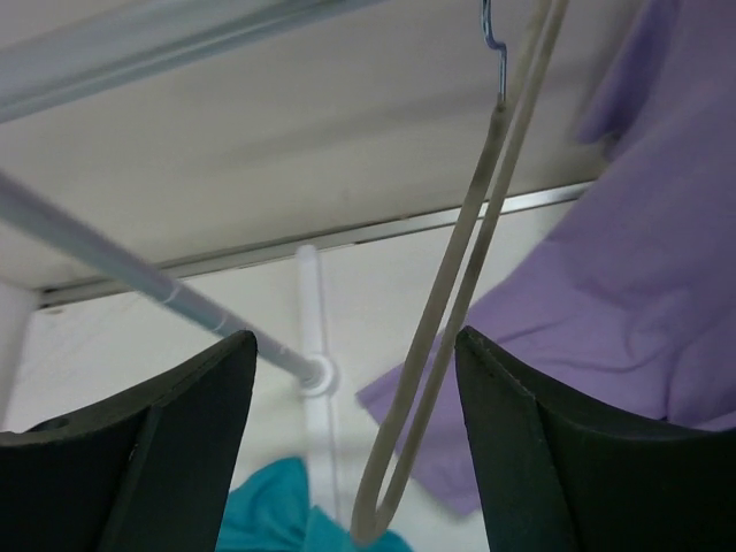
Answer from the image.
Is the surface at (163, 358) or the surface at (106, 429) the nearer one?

The surface at (106, 429)

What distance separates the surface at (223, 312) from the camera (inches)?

14.4 inches

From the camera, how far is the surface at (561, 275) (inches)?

21.8 inches

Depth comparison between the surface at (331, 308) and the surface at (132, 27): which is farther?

The surface at (331, 308)

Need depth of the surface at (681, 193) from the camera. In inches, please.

15.0 inches

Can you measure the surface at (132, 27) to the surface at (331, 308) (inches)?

20.1 inches

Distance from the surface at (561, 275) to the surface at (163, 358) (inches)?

22.6 inches

